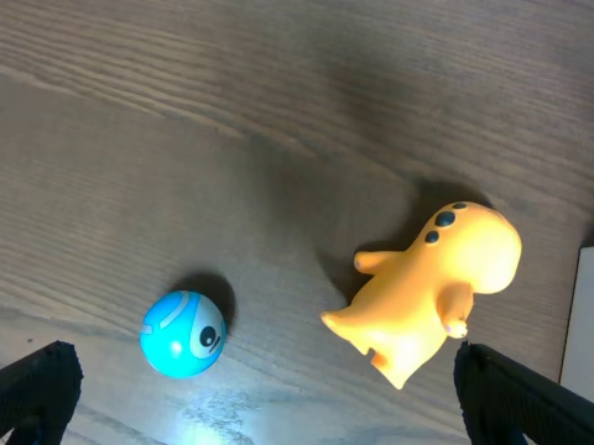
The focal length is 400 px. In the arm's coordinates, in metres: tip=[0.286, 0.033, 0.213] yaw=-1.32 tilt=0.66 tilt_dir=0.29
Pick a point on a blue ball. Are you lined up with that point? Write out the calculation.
Blue ball: at (183, 326)
Spot straight below the gripper: (267, 322)
Offset right in the picture: about -0.055 m
Offset up in the picture: about -0.001 m
Picture right, in the arm's axes = (cos(yaw), sin(yaw)) = (cos(-1.32), sin(-1.32)) = (0.248, -0.969)
Picture up, in the arm's axes = (-sin(yaw), cos(yaw)) = (0.969, 0.248)
Move = offset right * picture right + offset up * picture up = -0.055 * (0.248, -0.969) + (-0.001) * (0.969, 0.248) = (-0.015, 0.053) m
Target = tip + move = (0.286, 0.033) + (-0.015, 0.053) = (0.271, 0.086) m
Distance to move = sqrt((-0.015)^2 + 0.053^2) = 0.055 m
Lined up (within 0.02 m)? 0.055 >= 0.02, so no
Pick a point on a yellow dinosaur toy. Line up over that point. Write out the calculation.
Yellow dinosaur toy: at (410, 308)
Spot straight below the gripper: (267, 322)
Offset right in the picture: about 0.091 m
Offset up in the picture: about 0.012 m
Picture right, in the arm's axes = (cos(yaw), sin(yaw)) = (cos(-1.32), sin(-1.32)) = (0.248, -0.969)
Picture up, in the arm's axes = (-sin(yaw), cos(yaw)) = (0.969, 0.248)
Move = offset right * picture right + offset up * picture up = 0.091 * (0.248, -0.969) + 0.012 * (0.969, 0.248) = (0.034, -0.085) m
Target = tip + move = (0.286, 0.033) + (0.034, -0.085) = (0.320, -0.052) m
Distance to move = sqrt(0.034^2 + (-0.085)^2) = 0.092 m
Lined up already (within 0.02 m)? 0.092 >= 0.02, so no
